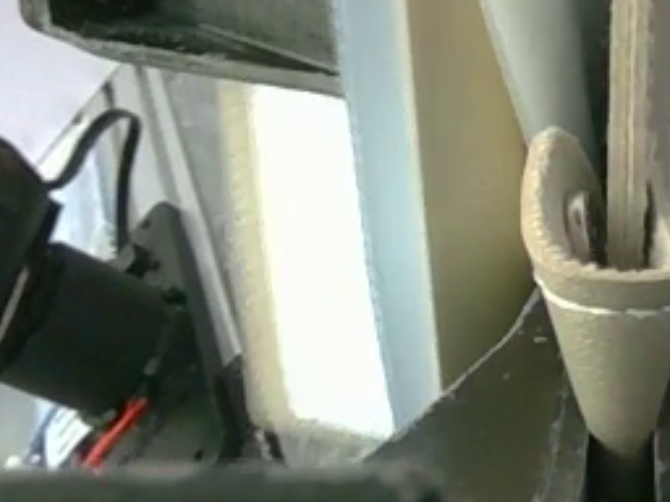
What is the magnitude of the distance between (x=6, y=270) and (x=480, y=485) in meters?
0.431

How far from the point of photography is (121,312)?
0.528 meters

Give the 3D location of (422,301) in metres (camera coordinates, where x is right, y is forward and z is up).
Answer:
(0.010, 0.133, -0.006)

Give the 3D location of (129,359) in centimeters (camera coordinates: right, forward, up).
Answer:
(-8.3, 52.8, -4.5)

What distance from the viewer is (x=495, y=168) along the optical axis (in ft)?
0.428

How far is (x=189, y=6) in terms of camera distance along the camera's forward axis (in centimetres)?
19.6

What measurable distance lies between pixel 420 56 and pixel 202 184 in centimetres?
50.2

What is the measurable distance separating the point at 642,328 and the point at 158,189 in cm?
59.0

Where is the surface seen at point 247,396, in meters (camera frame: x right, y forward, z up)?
(-0.032, 0.487, -0.057)

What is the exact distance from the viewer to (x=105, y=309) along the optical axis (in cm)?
52.3

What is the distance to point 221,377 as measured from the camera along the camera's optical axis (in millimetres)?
506

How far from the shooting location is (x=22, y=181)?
0.497m

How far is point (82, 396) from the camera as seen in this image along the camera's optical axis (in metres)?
0.529

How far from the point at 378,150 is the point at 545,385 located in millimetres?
45

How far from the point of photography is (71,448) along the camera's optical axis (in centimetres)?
59.3

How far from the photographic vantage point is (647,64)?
0.315 feet
